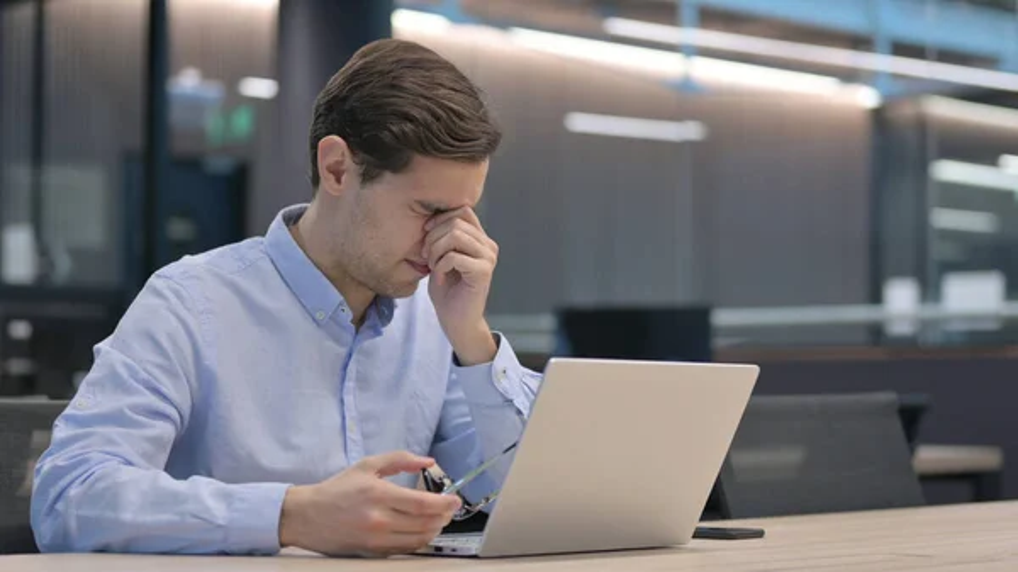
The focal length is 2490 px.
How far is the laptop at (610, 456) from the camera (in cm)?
265.3
